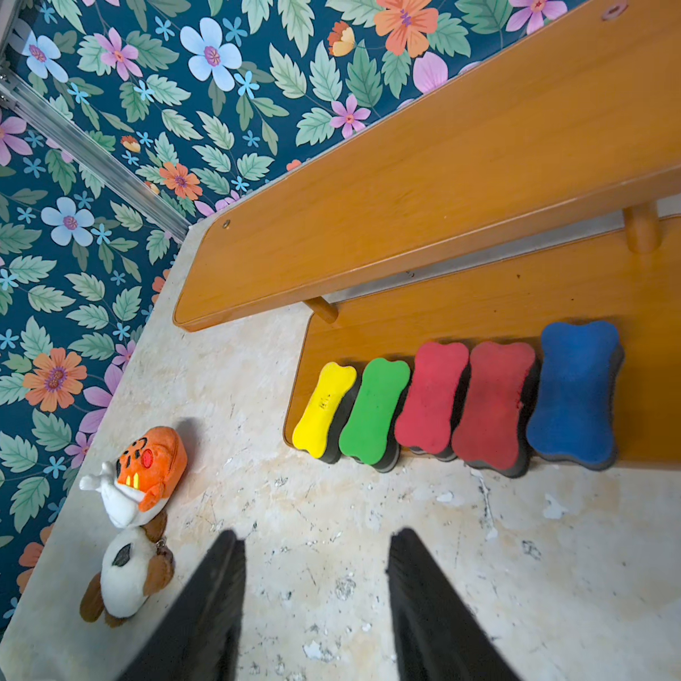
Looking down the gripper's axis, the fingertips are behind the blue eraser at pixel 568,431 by 0.087 m.
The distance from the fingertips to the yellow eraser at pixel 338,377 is 0.212 m.
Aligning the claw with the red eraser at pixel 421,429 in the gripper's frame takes 0.072 m right and 0.069 m down.
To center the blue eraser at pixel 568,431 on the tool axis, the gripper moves 0.130 m right and 0.038 m down.
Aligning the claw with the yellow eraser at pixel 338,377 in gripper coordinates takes 0.026 m right and 0.078 m down.
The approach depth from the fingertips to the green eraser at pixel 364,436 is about 0.143 m.
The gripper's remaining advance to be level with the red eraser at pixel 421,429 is 0.126 m.
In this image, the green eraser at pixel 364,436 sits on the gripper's right.
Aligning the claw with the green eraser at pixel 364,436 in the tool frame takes 0.040 m right and 0.089 m down.
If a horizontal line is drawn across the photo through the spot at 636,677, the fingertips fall above it.
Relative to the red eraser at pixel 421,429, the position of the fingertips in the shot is lower.
